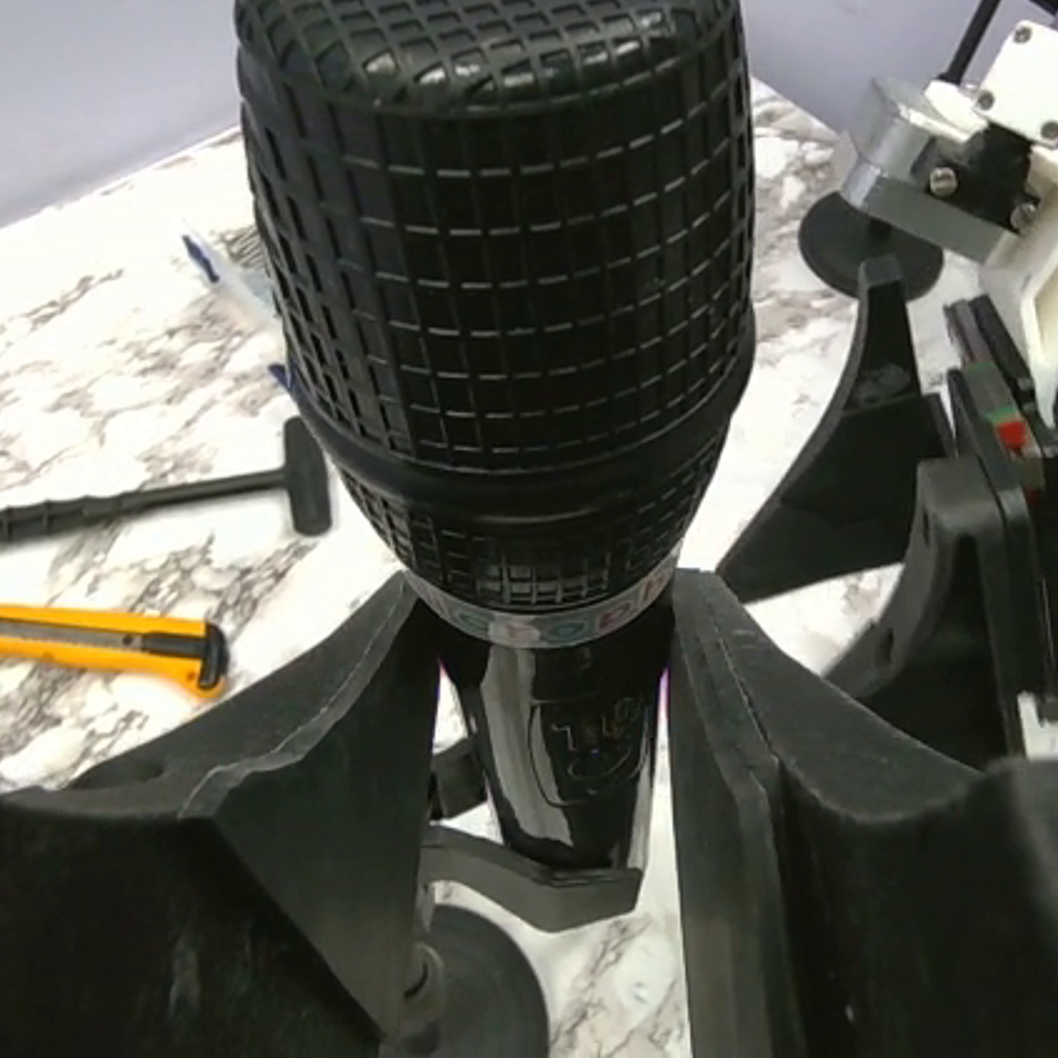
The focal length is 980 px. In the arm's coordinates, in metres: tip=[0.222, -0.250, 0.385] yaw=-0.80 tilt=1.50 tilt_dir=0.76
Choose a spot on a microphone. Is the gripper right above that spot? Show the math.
Microphone: at (496, 81)
Where the gripper would land: (565, 593)
Gap right in the image ≈ -0.013 m
Gap up in the image ≈ -0.012 m (measured parallel to the ground, though from here the point appears above the landing spot)
Image right, in the arm's axes = (cos(yaw), sin(yaw)) = (cos(-0.80), sin(-0.80)) = (0.697, -0.717)
Image up, in the arm's axes = (-sin(yaw), cos(yaw)) = (0.717, 0.697)
Move = gap right × image right + gap up × image up = -0.013 × (0.697, -0.717) + (-0.012) × (0.717, 0.697) = (-0.018, 0.001) m
Target = tip + move = (0.222, -0.250) + (-0.018, 0.001) = (0.204, -0.249) m
Distance to move = √((-0.018)² + 0.001²) = 0.018 m
Lined up (within 0.02 m)? 0.018 < 0.02, so yes
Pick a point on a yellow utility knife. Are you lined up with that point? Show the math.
Yellow utility knife: at (186, 651)
Where the gripper would land: (565, 593)
Gap right in the image ≈ -0.164 m
Gap up in the image ≈ 0.143 m (measured parallel to the ground, though from here the point appears below the landing spot)
Image right, in the arm's axes = (cos(yaw), sin(yaw)) = (cos(-0.80), sin(-0.80)) = (0.697, -0.717)
Image up, in the arm's axes = (-sin(yaw), cos(yaw)) = (0.717, 0.697)
Move = gap right × image right + gap up × image up = -0.164 × (0.697, -0.717) + 0.143 × (0.717, 0.697) = (-0.012, 0.217) m
Target = tip + move = (0.222, -0.250) + (-0.012, 0.217) = (0.210, -0.033) m
Distance to move = √((-0.012)² + 0.217²) = 0.217 m
Lined up (within 0.02 m)? 0.217 ≥ 0.02, so no
